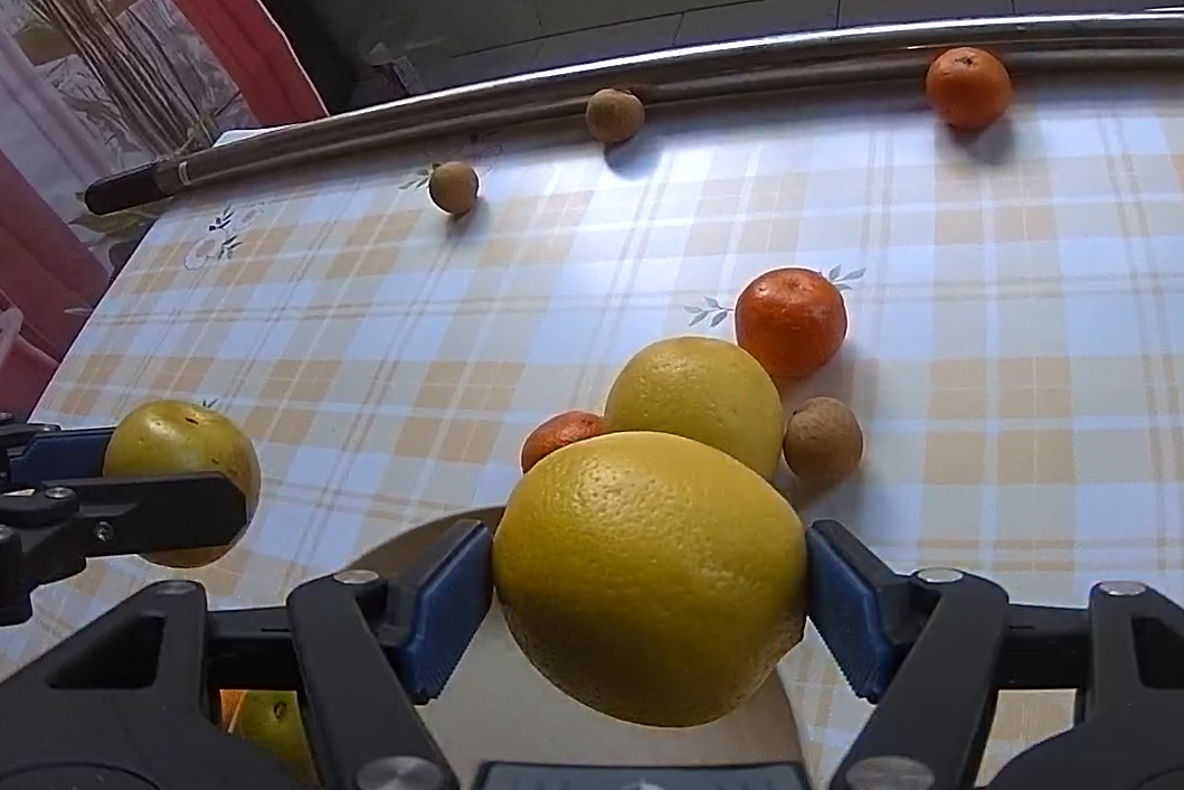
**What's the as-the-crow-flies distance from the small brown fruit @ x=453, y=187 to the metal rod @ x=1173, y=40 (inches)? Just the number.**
14.1

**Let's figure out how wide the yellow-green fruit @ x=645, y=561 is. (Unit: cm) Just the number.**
4.7

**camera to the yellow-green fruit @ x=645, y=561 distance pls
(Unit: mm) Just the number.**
113

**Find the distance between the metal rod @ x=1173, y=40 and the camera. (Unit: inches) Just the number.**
12.2

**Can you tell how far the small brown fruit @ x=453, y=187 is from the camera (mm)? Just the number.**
412

